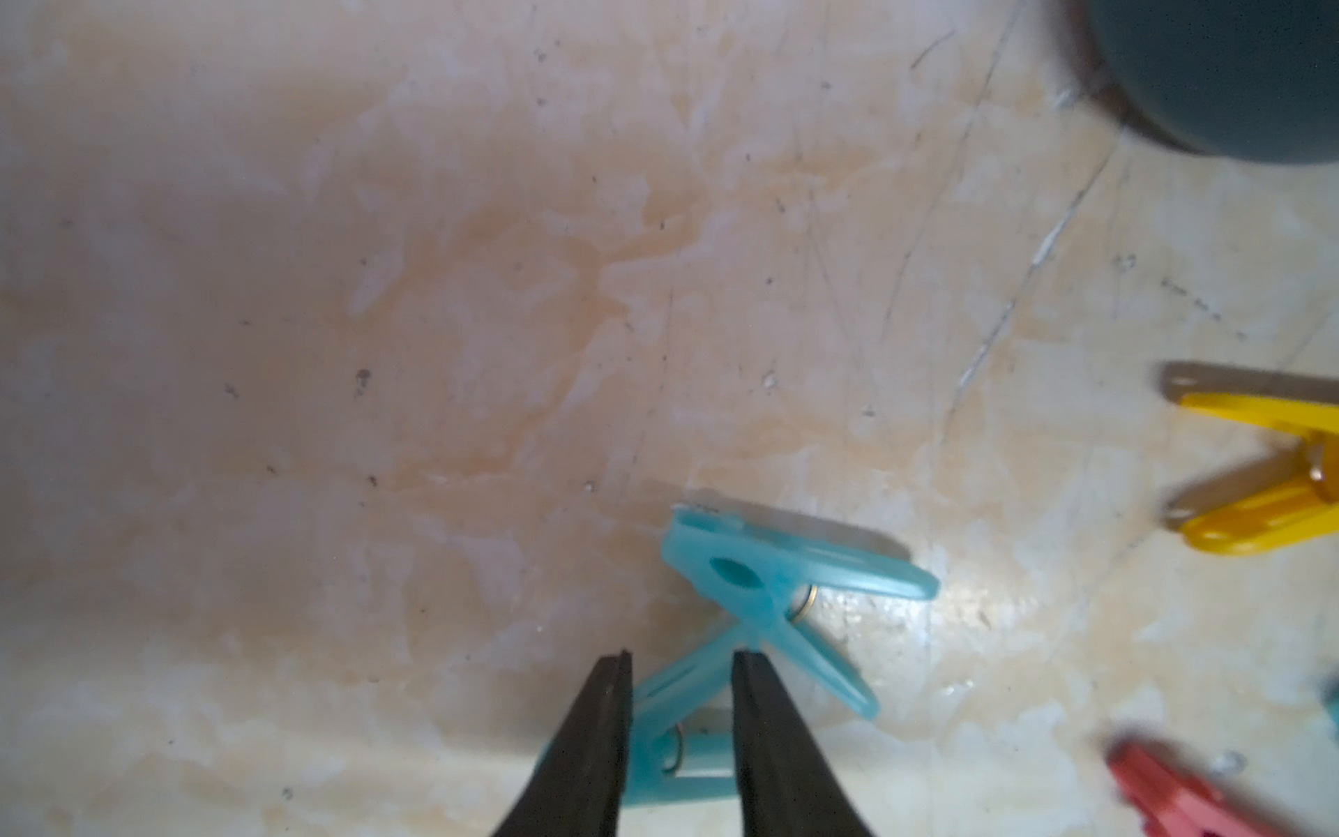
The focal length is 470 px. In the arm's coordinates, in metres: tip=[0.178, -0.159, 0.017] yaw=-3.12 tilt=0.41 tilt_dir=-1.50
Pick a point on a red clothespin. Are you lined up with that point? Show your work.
Red clothespin: at (1183, 806)
Going straight down, the gripper lands at: (678, 647)
Gap right in the picture ≈ 0.102 m
Gap up in the picture ≈ -0.023 m
Picture right, in the arm's axes = (cos(yaw), sin(yaw)) = (cos(-3.12), sin(-3.12)) = (-1.000, -0.022)
Picture up, in the arm's axes = (-sin(yaw), cos(yaw)) = (0.022, -1.000)
Move = gap right × picture right + gap up × picture up = 0.102 × (-1.000, -0.022) + (-0.023) × (0.022, -1.000) = (-0.103, 0.021) m
New position = tip + move = (0.178, -0.159) + (-0.103, 0.021) = (0.075, -0.138) m
Length of the move = √((-0.103)² + 0.021²) = 0.105 m
Lined up (within 0.02 m)? 0.105 ≥ 0.02, so no
